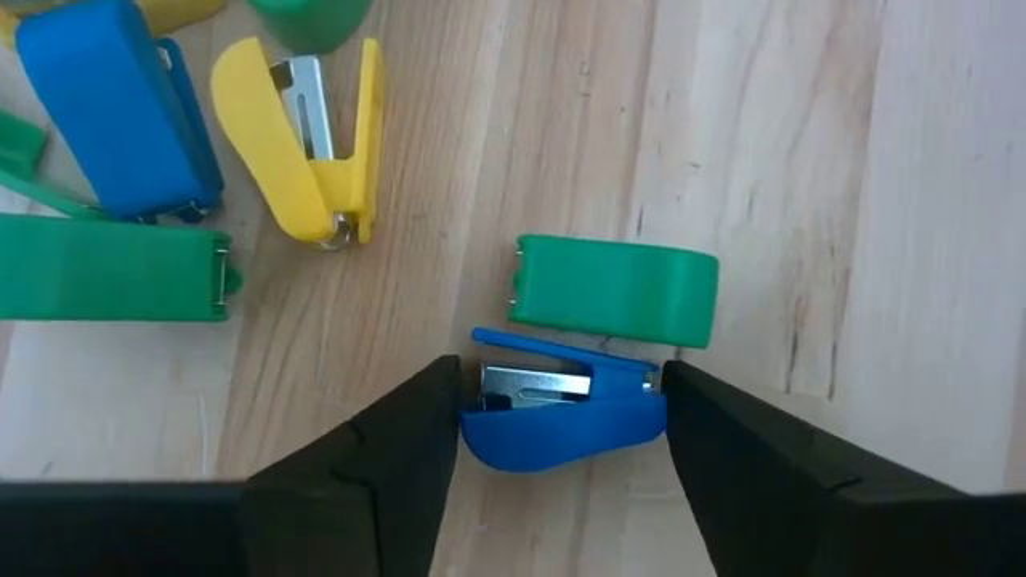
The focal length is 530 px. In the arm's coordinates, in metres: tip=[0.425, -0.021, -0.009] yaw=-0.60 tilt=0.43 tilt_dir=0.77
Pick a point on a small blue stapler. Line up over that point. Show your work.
Small blue stapler: pixel (565, 411)
Where the gripper would land: (565, 379)
Error right in the picture: about -0.003 m
Error up in the picture: about -0.004 m
Picture right, in the arm's axes = (cos(yaw), sin(yaw)) = (cos(-0.60), sin(-0.60)) = (0.825, -0.565)
Picture up, in the arm's axes = (-sin(yaw), cos(yaw)) = (0.565, 0.825)
Move = error right * picture right + error up * picture up = -0.003 * (0.825, -0.565) + (-0.004) * (0.565, 0.825) = (-0.005, -0.002) m
Target = tip + move = (0.425, -0.021) + (-0.005, -0.002) = (0.420, -0.023) m
Distance to move = sqrt((-0.005)^2 + (-0.002)^2) = 0.005 m
Lined up before the move (within 0.02 m)? 0.005 < 0.02, so yes
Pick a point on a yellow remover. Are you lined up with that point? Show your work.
Yellow remover: pixel (305, 137)
Where the gripper would land: (565, 379)
Error right in the picture: about -0.050 m
Error up in the picture: about 0.045 m
Picture right, in the arm's axes = (cos(yaw), sin(yaw)) = (cos(-0.60), sin(-0.60)) = (0.825, -0.565)
Picture up, in the arm's axes = (-sin(yaw), cos(yaw)) = (0.565, 0.825)
Move = error right * picture right + error up * picture up = -0.050 * (0.825, -0.565) + 0.045 * (0.565, 0.825) = (-0.016, 0.065) m
Target = tip + move = (0.425, -0.021) + (-0.016, 0.065) = (0.409, 0.044) m
Distance to move = sqrt((-0.016)^2 + 0.065^2) = 0.067 m
Lined up (within 0.02 m)? 0.067 >= 0.02, so no
